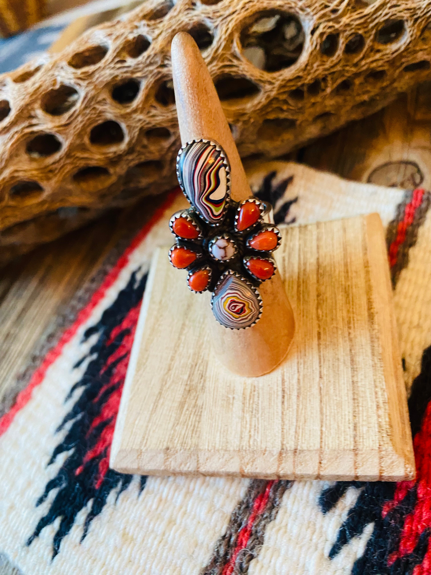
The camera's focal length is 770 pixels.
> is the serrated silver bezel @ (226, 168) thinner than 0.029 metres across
yep
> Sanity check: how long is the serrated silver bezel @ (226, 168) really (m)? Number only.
0.021
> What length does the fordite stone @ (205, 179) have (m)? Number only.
0.020
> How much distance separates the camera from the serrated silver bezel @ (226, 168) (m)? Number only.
0.183
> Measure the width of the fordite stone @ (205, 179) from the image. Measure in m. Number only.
0.012
